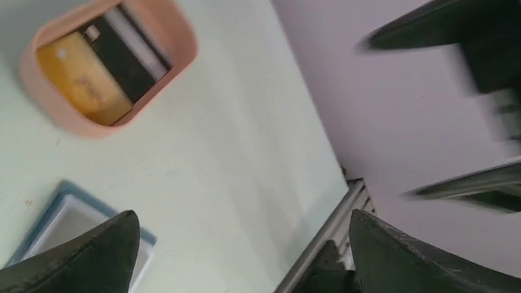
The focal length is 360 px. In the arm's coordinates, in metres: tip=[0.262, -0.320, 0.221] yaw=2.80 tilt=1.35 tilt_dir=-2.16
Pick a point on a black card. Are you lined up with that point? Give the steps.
Black card: at (125, 51)
Going straight down, the gripper lands at: (42, 259)
Gap right in the picture ≈ 0.037 m
Gap up in the picture ≈ 0.219 m
Picture right, in the arm's axes = (cos(yaw), sin(yaw)) = (cos(2.80), sin(2.80)) = (-0.942, 0.335)
Picture up, in the arm's axes = (-sin(yaw), cos(yaw)) = (-0.335, -0.942)
Move = gap right * picture right + gap up * picture up = 0.037 * (-0.942, 0.335) + 0.219 * (-0.335, -0.942) = (-0.108, -0.194) m
New position = tip + move = (0.262, -0.320) + (-0.108, -0.194) = (0.154, -0.514) m
Length of the move = sqrt((-0.108)^2 + (-0.194)^2) = 0.222 m
Lined up (within 0.02 m)? 0.222 >= 0.02, so no
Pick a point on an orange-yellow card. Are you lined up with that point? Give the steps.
Orange-yellow card: at (78, 76)
Going straight down, the gripper lands at: (42, 259)
Gap right in the picture ≈ -0.005 m, after correcting for the viewing angle (in raw pixels, the point is right of the landing spot)
Gap up in the picture ≈ 0.165 m
Picture right, in the arm's axes = (cos(yaw), sin(yaw)) = (cos(2.80), sin(2.80)) = (-0.942, 0.335)
Picture up, in the arm's axes = (-sin(yaw), cos(yaw)) = (-0.335, -0.942)
Move = gap right * picture right + gap up * picture up = -0.005 * (-0.942, 0.335) + 0.165 * (-0.335, -0.942) = (-0.051, -0.157) m
New position = tip + move = (0.262, -0.320) + (-0.051, -0.157) = (0.211, -0.477) m
Length of the move = sqrt((-0.051)^2 + (-0.157)^2) = 0.165 m
Lined up (within 0.02 m)? 0.165 >= 0.02, so no
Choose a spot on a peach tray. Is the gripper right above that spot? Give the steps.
Peach tray: at (167, 14)
Going straight down, the gripper lands at: (42, 259)
Gap right in the picture ≈ 0.068 m
Gap up in the picture ≈ 0.277 m
Picture right, in the arm's axes = (cos(yaw), sin(yaw)) = (cos(2.80), sin(2.80)) = (-0.942, 0.335)
Picture up, in the arm's axes = (-sin(yaw), cos(yaw)) = (-0.335, -0.942)
Move = gap right * picture right + gap up * picture up = 0.068 * (-0.942, 0.335) + 0.277 * (-0.335, -0.942) = (-0.157, -0.238) m
New position = tip + move = (0.262, -0.320) + (-0.157, -0.238) = (0.105, -0.558) m
Length of the move = sqrt((-0.157)^2 + (-0.238)^2) = 0.285 m
Lined up (within 0.02 m)? 0.285 >= 0.02, so no
